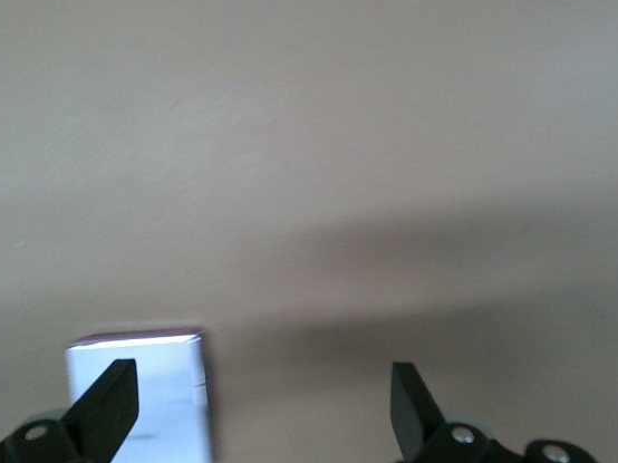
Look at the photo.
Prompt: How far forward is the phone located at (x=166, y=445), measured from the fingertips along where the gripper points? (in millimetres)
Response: 75 millimetres

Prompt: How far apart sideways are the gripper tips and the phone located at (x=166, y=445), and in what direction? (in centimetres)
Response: Left 6.4 centimetres

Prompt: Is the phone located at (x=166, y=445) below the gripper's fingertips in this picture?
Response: Yes

